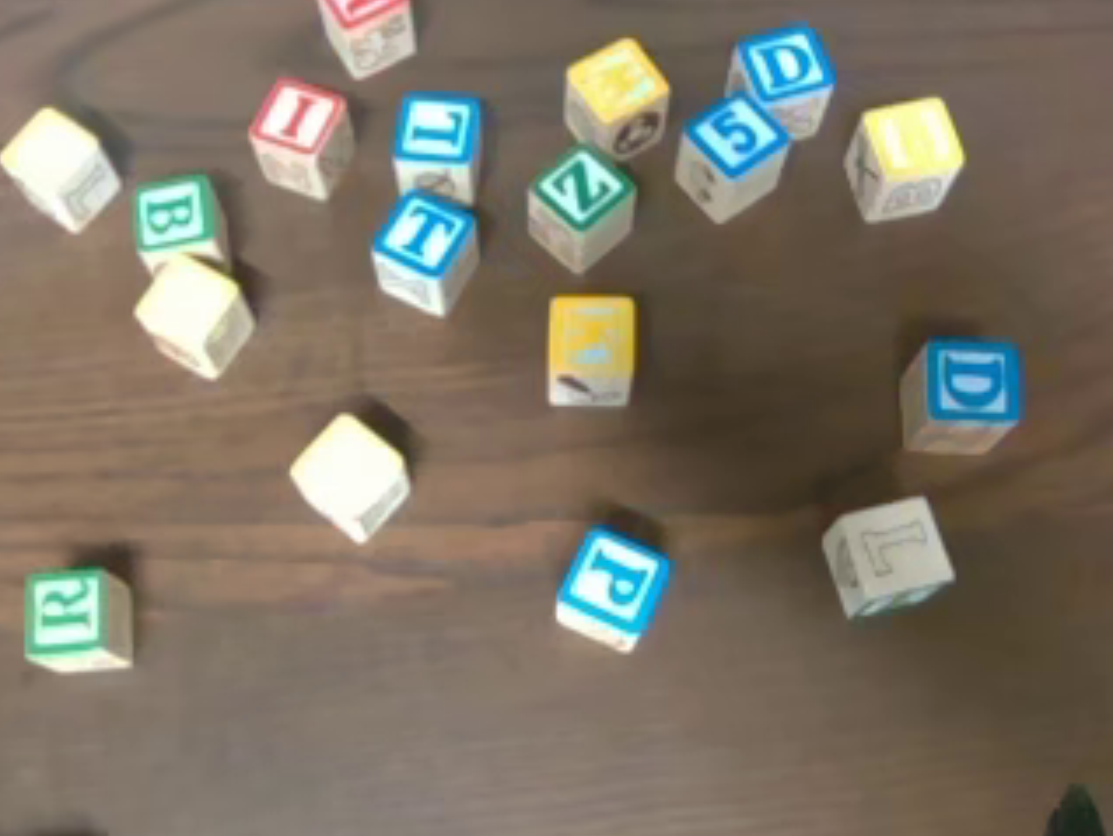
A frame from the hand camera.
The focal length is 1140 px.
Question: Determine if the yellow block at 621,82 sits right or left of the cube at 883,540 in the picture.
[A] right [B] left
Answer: [B]

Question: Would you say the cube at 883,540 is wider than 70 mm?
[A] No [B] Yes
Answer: [A]

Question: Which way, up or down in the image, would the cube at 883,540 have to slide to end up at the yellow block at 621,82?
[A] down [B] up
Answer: [B]

